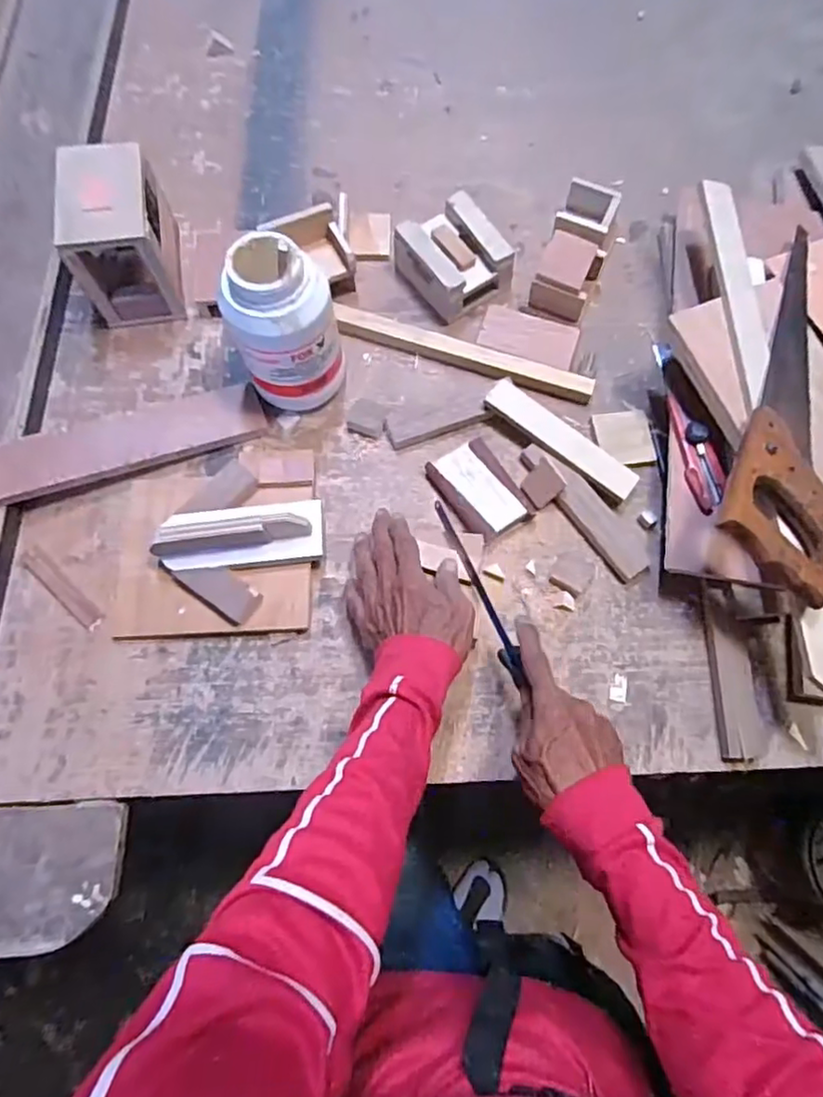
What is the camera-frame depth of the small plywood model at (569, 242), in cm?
69.9
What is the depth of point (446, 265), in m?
0.657
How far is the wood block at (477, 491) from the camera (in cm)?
61.7
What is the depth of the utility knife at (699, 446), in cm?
60.1
